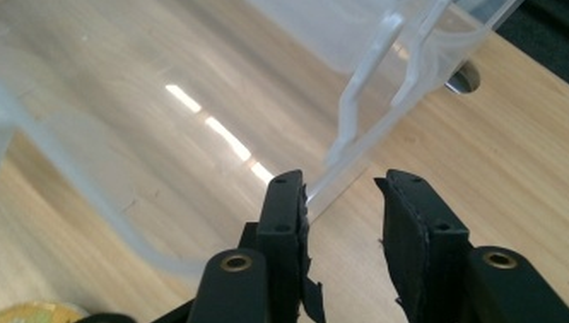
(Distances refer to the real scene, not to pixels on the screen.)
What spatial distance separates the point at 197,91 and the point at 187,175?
0.074 m

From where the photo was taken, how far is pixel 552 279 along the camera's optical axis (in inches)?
9.81

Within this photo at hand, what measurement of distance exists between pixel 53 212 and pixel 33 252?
0.085 feet

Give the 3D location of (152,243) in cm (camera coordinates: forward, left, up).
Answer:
(24.0, 8.3, -5.2)

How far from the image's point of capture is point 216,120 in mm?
289

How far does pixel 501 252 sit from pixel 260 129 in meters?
0.233

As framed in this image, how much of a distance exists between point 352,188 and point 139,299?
158 mm

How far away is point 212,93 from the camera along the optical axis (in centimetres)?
30.1

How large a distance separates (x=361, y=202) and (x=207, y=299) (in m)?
0.217

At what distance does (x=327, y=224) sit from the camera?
0.841ft

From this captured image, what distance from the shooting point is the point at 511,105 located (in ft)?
1.077

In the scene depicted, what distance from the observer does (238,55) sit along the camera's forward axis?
32.2cm

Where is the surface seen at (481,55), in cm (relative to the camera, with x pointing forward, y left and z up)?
(35.6, -19.5, 10.5)

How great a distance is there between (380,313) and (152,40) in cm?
27.7

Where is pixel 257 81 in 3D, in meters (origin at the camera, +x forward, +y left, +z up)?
(0.311, 0.022, 0.066)

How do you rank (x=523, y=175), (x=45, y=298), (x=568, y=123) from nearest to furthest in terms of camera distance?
(x=45, y=298), (x=523, y=175), (x=568, y=123)

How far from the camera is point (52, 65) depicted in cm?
29.9

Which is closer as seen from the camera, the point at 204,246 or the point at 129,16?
the point at 204,246

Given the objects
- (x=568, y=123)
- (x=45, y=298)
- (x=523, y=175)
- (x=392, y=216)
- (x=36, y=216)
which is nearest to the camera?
(x=392, y=216)

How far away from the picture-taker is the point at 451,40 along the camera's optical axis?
36.2 centimetres

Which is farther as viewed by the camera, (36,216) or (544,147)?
(544,147)

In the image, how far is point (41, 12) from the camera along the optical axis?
324mm

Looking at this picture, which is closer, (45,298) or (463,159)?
(45,298)
